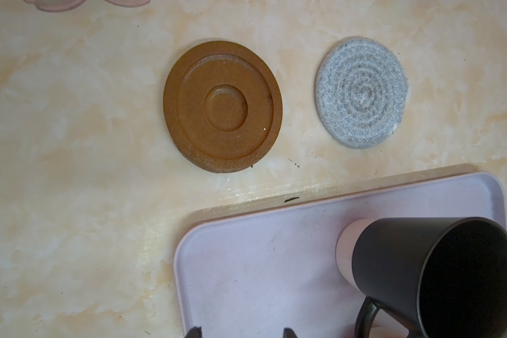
**Question:** Wider than 0.26 metres? I mean the brown disc coaster at column 221, row 90. True or false?
**Answer:** False.

**Question:** If I'm looking through this camera, how far away is the grey crocheted coaster at column 362, row 82? In m, please.
**Answer:** 0.246 metres.

**Question:** what depth is the brown disc coaster at column 221, row 90 at
In m, please.
**Answer:** 0.218 metres.

**Question:** distance from the brown disc coaster at column 221, row 90 to the grey crocheted coaster at column 362, row 82? In m, please.
**Answer:** 0.148 metres.

